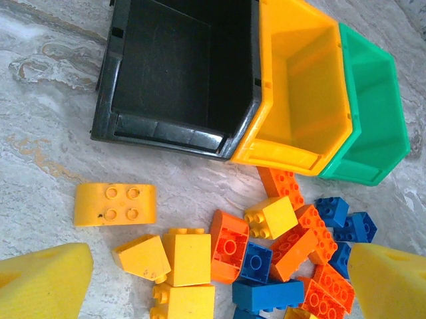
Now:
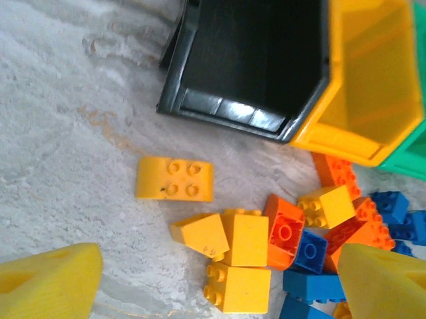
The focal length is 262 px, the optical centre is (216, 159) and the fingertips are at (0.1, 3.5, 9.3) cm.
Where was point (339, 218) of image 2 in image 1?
[282, 228]
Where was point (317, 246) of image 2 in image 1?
[262, 257]
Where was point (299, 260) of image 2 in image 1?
[245, 273]
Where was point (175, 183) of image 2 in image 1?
[113, 208]
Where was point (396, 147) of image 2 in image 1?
[332, 157]
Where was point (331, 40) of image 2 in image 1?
[262, 62]
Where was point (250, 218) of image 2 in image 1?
[192, 237]
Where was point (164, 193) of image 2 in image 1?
[102, 219]
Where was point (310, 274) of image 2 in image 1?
[256, 285]
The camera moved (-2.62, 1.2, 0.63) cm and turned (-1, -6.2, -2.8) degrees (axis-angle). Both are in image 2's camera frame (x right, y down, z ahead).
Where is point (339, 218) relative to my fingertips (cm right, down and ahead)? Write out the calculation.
In image 1: (282, 228)
Lens distortion: small
Without the rotation = (282, 228) rotated by (1, 6.2, 2.8) degrees = (309, 229)
Disparity in x = 309 − 339 = -30 px
Pixels from centre = 309 − 216 = 93 px
Depth = (focal length × move right − pixels from centre × move ahead) ÷ disparity = (262 × (-2.62) − 93 × 0.63) ÷ (-30) = (-686.44 − 58.59) ÷ (-30) = -745.03 ÷ (-30) = 24.8 cm
Right of the camera = (x − centre x) × depth ÷ focal length = (339 − 216) × 24.8 ÷ 262 = 11.6 cm
Down from the camera = (y − centre y) × depth ÷ focal length = (218 − 159) × 24.8 ÷ 262 = 5.6 cm
From the fingertips = (right, down, depth) − fingertips = (11.6, 5.6, 24.8) − (0.1, 3.5, 9.3) = (11.5, 2.1, 15.5) cm
Between the fingers? no
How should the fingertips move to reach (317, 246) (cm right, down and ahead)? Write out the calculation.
In image 1: (262, 257)
Lens distortion: small
Without the rotation = (262, 257) rotated by (1, 6.2, 2.8) degrees = (287, 257)
Disparity in x = 287 − 317 = -30 px
Pixels from centre = 287 − 216 = 71 px
Depth = (focal length × move right − pixels from centre × move ahead) ÷ disparity = (262 × (-2.62) − 71 × 0.63) ÷ (-30) = (-686.44 − 44.73) ÷ (-30) = -731.17 ÷ (-30) = 24.4 cm
Right of the camera = (x − centre x) × depth ÷ focal length = (317 − 216) × 24.4 ÷ 262 = 9.4 cm
Down from the camera = (y − centre y) × depth ÷ focal length = (246 − 159) × 24.4 ÷ 262 = 8.1 cm
From the fingertips = (right, down, depth) − fingertips = (9.4, 8.1, 24.4) − (0.1, 3.5, 9.3) = (9.3, 4.6, 15.1) cm
Between the fingers? no
